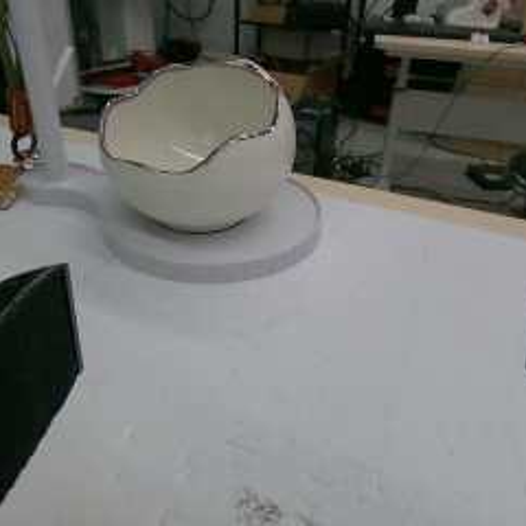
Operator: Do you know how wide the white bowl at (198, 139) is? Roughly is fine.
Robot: 12 centimetres
